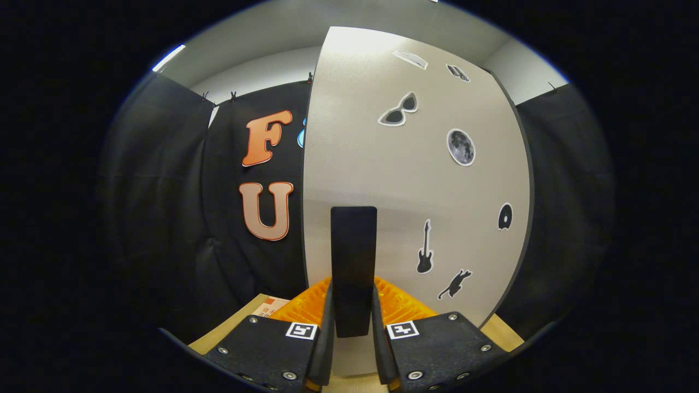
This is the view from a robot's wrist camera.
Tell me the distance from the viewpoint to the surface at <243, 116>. roughly 127 millimetres
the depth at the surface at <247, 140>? roughly 126 millimetres
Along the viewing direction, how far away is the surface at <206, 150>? roughly 122 millimetres
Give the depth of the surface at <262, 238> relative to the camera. roughly 127 millimetres
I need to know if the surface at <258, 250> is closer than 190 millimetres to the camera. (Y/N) Y
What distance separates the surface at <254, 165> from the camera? roughly 126 millimetres
